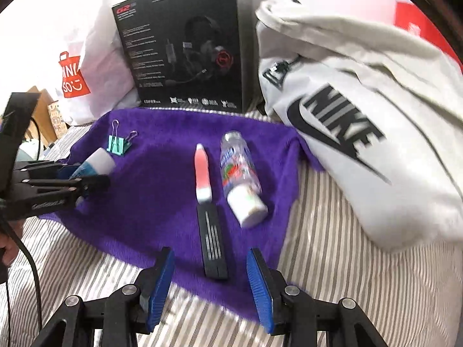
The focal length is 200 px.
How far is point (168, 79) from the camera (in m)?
0.29
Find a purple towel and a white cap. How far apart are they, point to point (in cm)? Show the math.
Purple towel: pixel (146, 210), depth ≈ 21.6 cm
White cap: pixel (246, 204), depth ≈ 17.3 cm
Difference in the image plane ≈ 10.5 cm
Depth difference = 21.6 - 17.3 = 4.3 cm
Straight-line distance = sqrt(difference in the image plane^2 + depth difference^2) = sqrt(10.5^2 + 4.3^2) = 11.3 cm
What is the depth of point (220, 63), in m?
0.24
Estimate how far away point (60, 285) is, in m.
0.18
